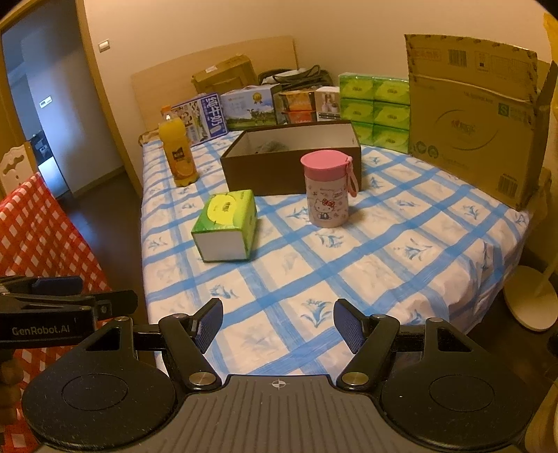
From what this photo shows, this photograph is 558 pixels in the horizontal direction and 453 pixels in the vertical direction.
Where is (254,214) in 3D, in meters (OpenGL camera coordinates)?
(-0.051, 0.055, -0.554)

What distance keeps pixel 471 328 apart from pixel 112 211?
2518 mm

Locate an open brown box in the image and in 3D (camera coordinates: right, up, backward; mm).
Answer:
(293,163), at (33, 179, -590)

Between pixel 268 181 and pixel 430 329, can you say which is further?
pixel 268 181

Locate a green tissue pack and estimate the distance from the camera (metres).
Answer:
(227, 223), 0.455 metres

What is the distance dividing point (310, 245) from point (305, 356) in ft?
0.749

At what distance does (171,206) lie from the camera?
717mm

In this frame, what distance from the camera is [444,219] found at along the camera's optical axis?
1.587ft

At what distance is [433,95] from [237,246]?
64.9 centimetres

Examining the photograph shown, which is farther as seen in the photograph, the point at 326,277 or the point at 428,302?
the point at 326,277

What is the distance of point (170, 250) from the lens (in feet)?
1.824

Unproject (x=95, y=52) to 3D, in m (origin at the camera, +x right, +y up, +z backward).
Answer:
(-1.343, 1.374, -1.160)

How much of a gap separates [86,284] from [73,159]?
2610 mm

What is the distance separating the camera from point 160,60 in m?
1.441

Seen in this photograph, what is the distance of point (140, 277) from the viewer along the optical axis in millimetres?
1277

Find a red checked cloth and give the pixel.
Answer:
[38, 229]

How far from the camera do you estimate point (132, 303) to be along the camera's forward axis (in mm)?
167

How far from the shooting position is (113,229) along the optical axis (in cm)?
176.0

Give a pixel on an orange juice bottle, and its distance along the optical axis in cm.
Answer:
[178,156], 75.6 cm

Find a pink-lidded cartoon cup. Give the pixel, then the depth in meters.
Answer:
(326,188), 0.476 meters

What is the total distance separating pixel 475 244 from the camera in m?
0.404

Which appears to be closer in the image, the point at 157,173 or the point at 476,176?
the point at 476,176
